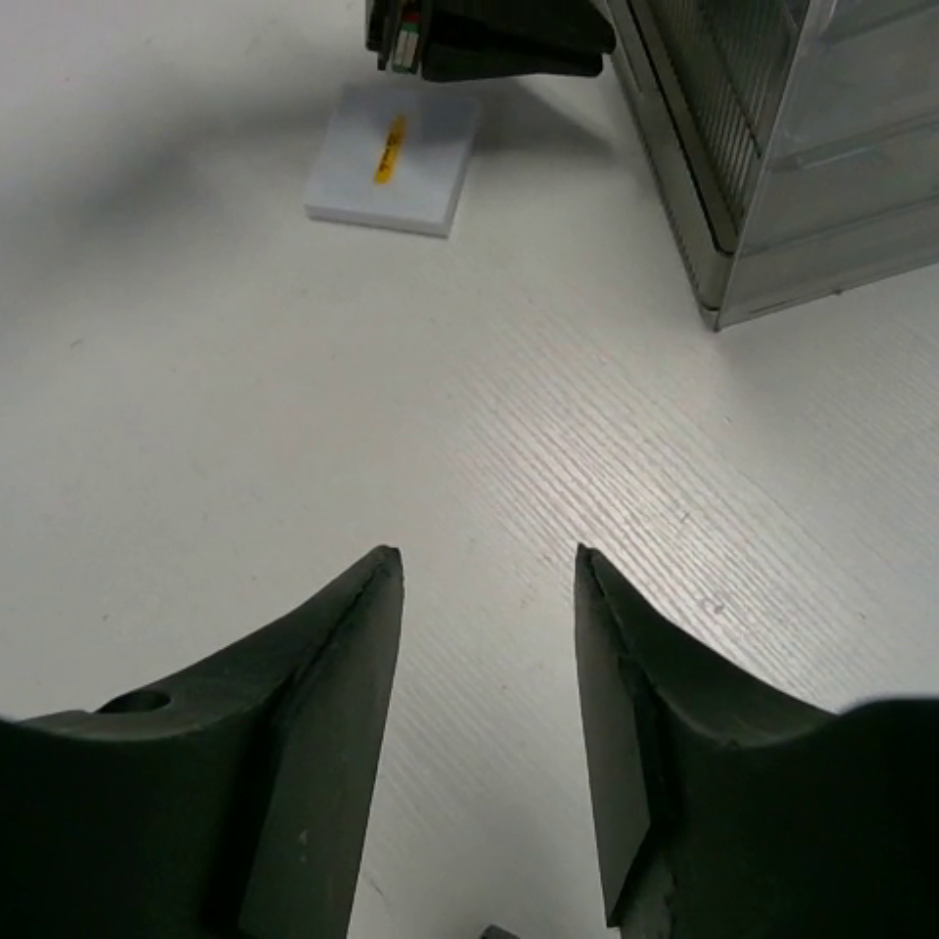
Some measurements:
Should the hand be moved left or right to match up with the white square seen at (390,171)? Left
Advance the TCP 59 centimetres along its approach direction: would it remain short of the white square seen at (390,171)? No
